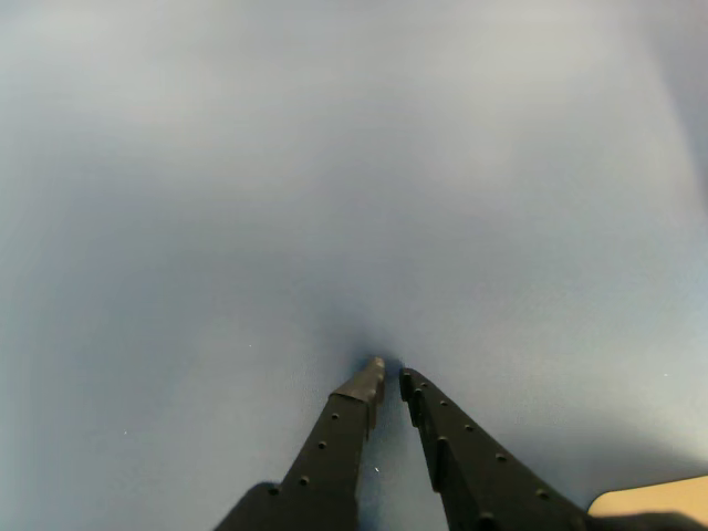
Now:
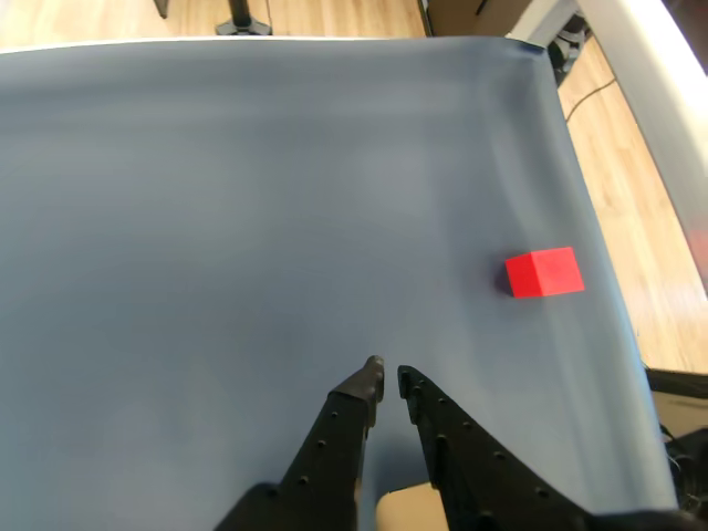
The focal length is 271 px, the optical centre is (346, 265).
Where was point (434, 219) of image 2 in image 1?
out of view
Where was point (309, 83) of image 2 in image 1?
out of view
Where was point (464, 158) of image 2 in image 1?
out of view
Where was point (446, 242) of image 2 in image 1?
out of view
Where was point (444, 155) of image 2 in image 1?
out of view
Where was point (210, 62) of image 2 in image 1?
out of view
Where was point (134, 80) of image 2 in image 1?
out of view
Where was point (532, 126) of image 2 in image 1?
out of view
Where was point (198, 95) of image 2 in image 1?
out of view
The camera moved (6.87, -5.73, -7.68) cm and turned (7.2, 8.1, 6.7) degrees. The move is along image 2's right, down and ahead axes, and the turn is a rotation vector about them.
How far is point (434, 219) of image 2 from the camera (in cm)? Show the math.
Same point in image 1: out of view, so can't triangulate
Depth: about 22.1 cm
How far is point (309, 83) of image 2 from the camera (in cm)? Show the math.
Same point in image 1: out of view, so can't triangulate
Depth: about 22.5 cm
